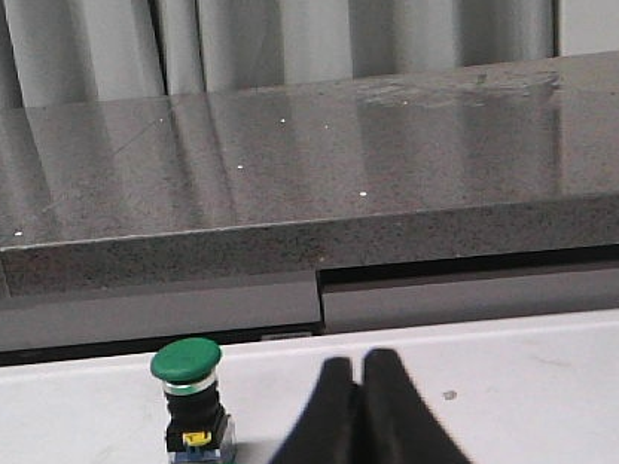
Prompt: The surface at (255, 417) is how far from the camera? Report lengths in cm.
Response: I'd say 48.3 cm.

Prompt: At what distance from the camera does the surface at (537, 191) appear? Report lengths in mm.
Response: The depth is 536 mm.

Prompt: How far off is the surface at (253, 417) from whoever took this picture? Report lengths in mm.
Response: I'd say 484 mm.

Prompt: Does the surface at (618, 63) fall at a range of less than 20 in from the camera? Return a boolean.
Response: False

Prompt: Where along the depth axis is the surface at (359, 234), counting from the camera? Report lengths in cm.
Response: Roughly 53.1 cm from the viewpoint.

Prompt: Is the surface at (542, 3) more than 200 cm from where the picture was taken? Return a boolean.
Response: False

